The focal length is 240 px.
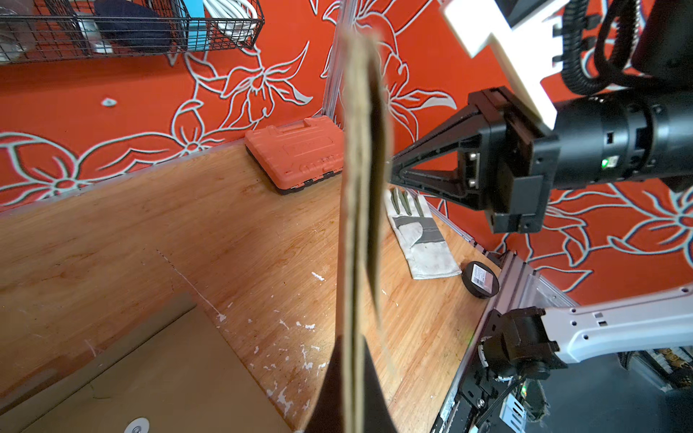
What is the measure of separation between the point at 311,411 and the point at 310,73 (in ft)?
2.547

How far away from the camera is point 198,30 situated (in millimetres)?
344

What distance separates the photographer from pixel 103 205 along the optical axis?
45.8cm

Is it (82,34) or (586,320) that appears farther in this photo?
(586,320)

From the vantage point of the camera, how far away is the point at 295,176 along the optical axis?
1.864ft

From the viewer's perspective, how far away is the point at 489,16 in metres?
0.135

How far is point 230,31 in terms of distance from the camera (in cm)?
37.5

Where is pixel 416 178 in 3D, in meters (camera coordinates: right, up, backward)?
(0.058, 0.025, -0.212)

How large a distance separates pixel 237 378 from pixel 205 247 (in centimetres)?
22.5

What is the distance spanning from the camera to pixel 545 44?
0.143 meters

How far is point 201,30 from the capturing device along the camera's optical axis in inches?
13.68

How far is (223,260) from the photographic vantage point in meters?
0.455

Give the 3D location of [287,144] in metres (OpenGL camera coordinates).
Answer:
(-0.164, 0.158, -0.626)

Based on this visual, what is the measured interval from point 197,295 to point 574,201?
2.578ft

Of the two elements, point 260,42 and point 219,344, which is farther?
point 260,42

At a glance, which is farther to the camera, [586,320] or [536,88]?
[586,320]

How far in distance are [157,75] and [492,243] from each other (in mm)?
890

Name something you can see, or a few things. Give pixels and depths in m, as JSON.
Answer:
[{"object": "grey glove", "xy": [419, 236], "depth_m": 0.618}]
